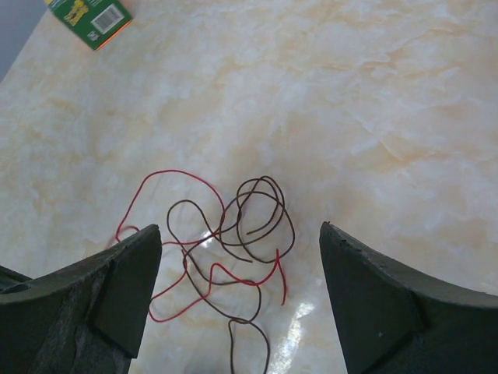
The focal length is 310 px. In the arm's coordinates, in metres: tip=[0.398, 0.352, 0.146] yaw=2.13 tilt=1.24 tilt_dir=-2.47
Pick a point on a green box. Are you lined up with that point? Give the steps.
Green box: at (96, 19)
Going straight down, the gripper lands at: (289, 261)
Error right in the image ~ -0.227 m
Error up in the image ~ 0.303 m
Image right, in the arm's axes = (cos(yaw), sin(yaw)) = (cos(2.13), sin(2.13)) = (-0.531, 0.848)
Image up, in the arm's axes = (-sin(yaw), cos(yaw)) = (-0.848, -0.531)
Move = error right * image right + error up * image up = -0.227 * (-0.531, 0.848) + 0.303 * (-0.848, -0.531) = (-0.136, -0.353) m
Goal = tip + move = (0.398, 0.352) + (-0.136, -0.353) = (0.262, -0.001) m
Length of the move = sqrt((-0.136)**2 + (-0.353)**2) = 0.378 m
Lined up (within 0.02 m)? 0.378 >= 0.02, so no
